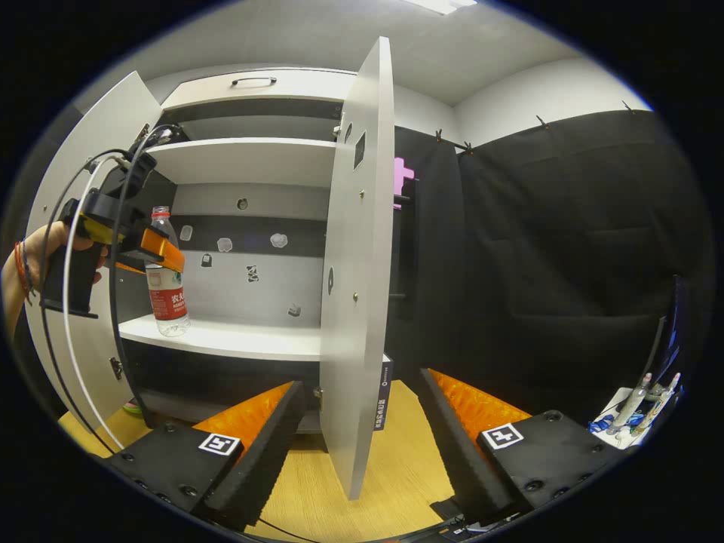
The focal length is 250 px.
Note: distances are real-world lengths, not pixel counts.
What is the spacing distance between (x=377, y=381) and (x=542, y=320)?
0.930 metres

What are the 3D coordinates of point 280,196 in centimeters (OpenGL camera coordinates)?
(-25.3, 26.7, -69.2)

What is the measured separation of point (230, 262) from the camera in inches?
25.50

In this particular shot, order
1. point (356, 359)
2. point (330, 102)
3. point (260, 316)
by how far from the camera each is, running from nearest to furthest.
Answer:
point (356, 359)
point (330, 102)
point (260, 316)

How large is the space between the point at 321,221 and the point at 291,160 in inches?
10.34

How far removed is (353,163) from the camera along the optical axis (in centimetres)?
27.3

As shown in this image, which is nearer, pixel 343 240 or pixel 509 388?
pixel 343 240

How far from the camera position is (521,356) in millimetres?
816

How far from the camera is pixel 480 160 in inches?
42.29

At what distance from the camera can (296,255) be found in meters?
0.713

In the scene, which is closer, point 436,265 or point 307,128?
point 307,128

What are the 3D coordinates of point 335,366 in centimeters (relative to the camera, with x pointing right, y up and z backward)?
(-3.2, -13.6, -28.5)

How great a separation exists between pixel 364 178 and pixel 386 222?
0.069 meters

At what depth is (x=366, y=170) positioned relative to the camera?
21.2cm

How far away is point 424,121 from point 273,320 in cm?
193.2

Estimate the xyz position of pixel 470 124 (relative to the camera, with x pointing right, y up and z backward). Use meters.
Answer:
(0.918, 1.401, -1.531)

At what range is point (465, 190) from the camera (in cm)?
114.5

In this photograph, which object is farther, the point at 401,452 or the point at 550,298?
the point at 550,298

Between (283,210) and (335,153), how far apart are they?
29.6 cm

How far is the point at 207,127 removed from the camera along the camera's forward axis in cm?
48.2

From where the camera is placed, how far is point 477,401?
0.093 m

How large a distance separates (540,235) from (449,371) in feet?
2.800

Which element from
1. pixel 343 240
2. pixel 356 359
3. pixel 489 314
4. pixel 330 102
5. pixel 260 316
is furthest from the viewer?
pixel 489 314
